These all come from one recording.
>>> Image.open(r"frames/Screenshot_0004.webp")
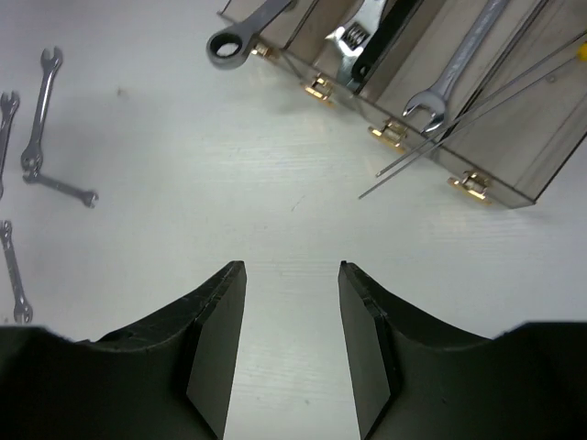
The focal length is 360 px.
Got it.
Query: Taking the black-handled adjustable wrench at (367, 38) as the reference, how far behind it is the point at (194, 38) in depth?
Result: 0.086 m
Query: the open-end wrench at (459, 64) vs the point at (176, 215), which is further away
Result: The point at (176, 215)
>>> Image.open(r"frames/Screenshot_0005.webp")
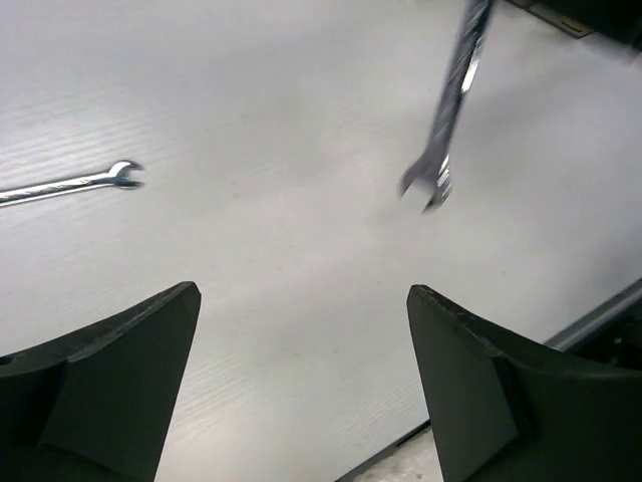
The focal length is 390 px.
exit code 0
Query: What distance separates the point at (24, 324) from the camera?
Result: 0.265 m
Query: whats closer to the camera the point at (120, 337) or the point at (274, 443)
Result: The point at (120, 337)
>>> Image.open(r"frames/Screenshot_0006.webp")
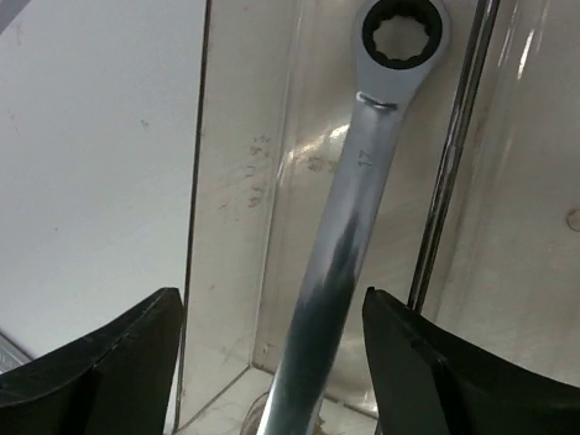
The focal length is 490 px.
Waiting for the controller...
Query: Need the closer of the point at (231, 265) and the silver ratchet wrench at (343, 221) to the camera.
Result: The silver ratchet wrench at (343, 221)
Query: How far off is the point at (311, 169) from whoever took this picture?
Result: 0.204 m
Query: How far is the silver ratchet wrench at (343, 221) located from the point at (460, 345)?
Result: 0.077 m
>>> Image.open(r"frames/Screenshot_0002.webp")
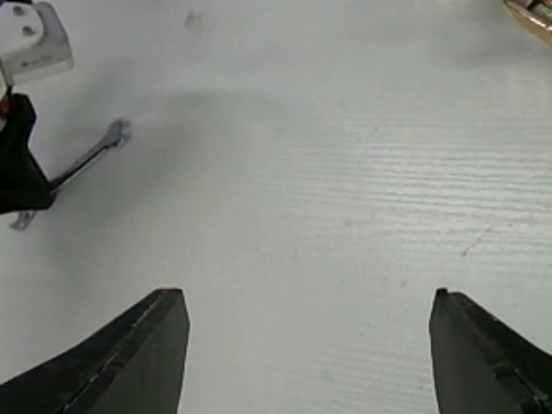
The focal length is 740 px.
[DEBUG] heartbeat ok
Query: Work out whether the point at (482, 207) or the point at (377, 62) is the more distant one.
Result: The point at (377, 62)
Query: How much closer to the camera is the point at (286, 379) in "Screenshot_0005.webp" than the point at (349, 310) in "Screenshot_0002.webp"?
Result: 0.066 m
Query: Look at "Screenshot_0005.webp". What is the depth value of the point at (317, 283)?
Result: 0.330 m
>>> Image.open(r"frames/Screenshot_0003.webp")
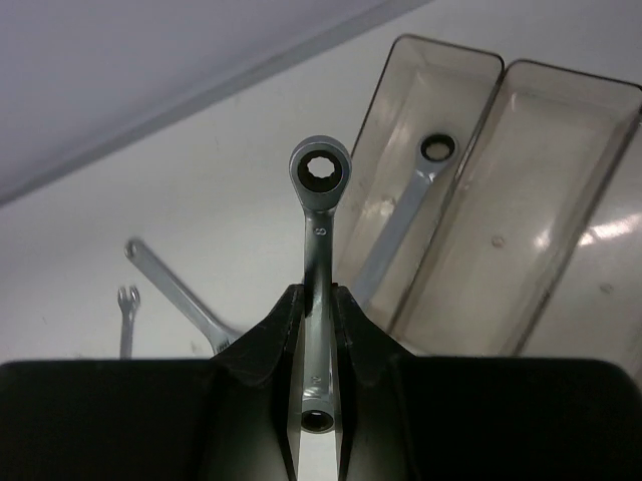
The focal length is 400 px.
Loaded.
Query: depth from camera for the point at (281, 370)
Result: 0.076 m
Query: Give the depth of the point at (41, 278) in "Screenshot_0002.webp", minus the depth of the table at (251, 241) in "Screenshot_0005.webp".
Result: 0.235 m
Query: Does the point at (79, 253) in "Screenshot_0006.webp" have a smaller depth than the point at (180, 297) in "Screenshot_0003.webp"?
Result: Yes
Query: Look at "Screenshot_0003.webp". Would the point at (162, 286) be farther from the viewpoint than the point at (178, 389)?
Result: Yes
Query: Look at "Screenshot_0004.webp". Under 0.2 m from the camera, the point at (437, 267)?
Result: No
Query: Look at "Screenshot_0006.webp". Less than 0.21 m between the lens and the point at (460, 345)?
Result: Yes
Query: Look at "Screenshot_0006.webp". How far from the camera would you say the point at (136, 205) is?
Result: 0.254 m
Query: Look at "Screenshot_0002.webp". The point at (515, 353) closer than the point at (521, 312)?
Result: Yes
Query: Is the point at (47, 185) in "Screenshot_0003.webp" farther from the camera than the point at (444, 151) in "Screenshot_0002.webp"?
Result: Yes
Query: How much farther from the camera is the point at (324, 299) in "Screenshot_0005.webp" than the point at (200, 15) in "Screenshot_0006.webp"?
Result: 0.118 m
